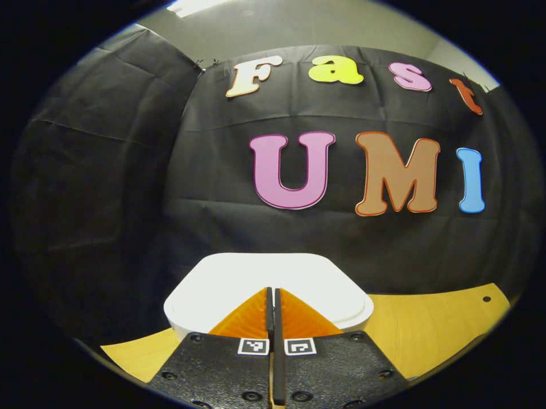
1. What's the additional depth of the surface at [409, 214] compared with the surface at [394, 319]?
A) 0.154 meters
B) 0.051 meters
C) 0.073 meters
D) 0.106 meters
A) 0.154 meters
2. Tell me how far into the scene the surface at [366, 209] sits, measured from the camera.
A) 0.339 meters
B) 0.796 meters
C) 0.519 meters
C) 0.519 meters
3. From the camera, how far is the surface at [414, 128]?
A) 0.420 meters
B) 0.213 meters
A) 0.420 meters
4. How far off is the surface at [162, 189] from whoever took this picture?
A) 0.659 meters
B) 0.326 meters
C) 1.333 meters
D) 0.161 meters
A) 0.659 meters
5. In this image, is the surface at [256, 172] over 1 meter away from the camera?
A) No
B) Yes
A) No
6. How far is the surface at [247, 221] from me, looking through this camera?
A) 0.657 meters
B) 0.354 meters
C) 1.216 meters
A) 0.657 meters
